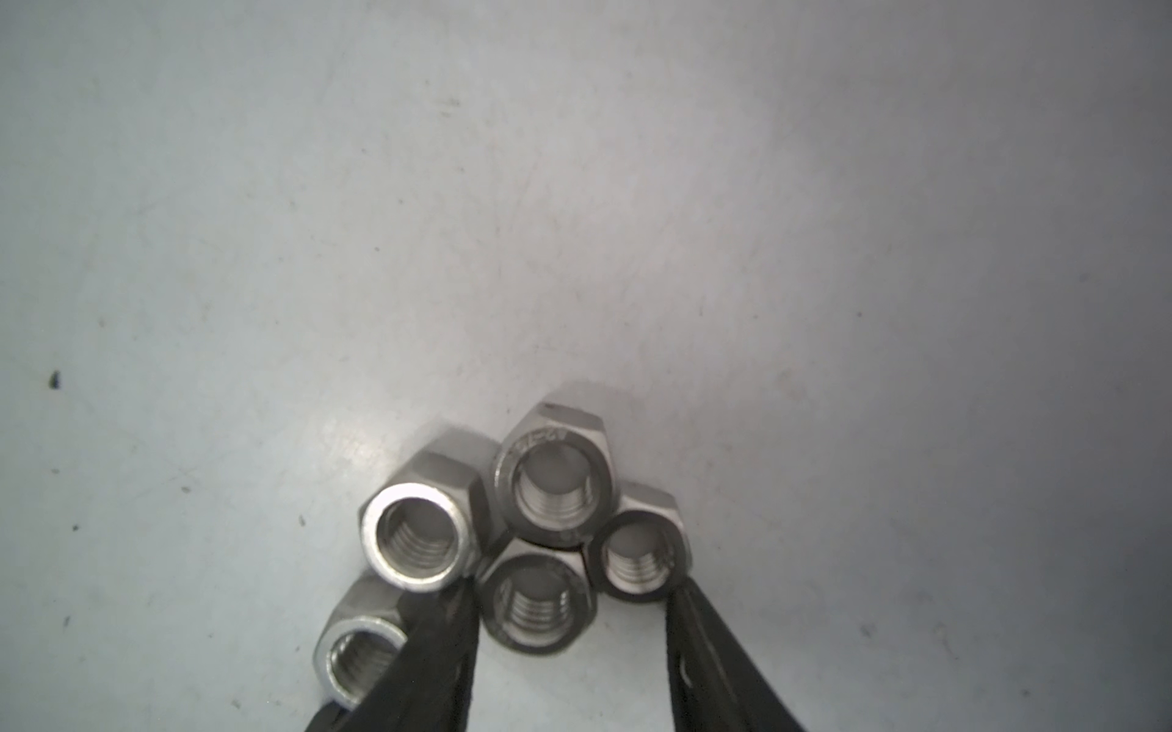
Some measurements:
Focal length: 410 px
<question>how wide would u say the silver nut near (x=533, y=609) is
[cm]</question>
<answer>~2.5 centimeters.</answer>
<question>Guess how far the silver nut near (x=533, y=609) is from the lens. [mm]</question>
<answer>~89 millimeters.</answer>
